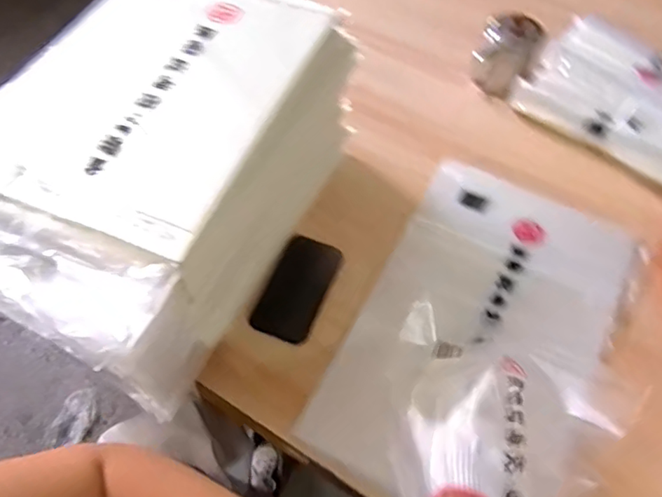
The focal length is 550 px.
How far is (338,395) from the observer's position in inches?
25.04

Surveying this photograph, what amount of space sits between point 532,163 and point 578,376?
0.37 metres

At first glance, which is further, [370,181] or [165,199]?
[370,181]

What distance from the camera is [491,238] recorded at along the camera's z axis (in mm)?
779

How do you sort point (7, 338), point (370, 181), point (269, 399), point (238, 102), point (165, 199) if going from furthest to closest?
1. point (7, 338)
2. point (370, 181)
3. point (269, 399)
4. point (238, 102)
5. point (165, 199)

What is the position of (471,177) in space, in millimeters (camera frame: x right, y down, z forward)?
(208, -102, 840)

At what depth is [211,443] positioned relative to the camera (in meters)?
0.67

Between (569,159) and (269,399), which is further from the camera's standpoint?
(569,159)

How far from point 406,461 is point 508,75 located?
0.67 meters

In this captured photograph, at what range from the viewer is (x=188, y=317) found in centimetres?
54.5

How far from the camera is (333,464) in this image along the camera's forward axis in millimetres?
595

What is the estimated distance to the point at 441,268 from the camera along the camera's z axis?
0.75 metres

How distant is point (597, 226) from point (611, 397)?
0.27m

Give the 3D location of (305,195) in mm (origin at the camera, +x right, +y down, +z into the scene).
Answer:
(-35, -69, 755)

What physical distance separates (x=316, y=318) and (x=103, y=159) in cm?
31.8

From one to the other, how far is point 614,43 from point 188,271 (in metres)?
0.74

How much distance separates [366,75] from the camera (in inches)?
36.96

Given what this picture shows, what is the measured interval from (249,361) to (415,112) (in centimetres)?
51.0

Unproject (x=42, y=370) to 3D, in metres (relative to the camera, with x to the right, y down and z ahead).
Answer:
(-0.812, 0.344, 1.488)

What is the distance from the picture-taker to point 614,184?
2.737ft

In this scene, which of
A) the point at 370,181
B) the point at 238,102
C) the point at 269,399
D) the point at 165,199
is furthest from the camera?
the point at 370,181

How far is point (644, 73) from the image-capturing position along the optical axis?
84.6 cm

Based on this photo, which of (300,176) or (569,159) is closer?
(300,176)
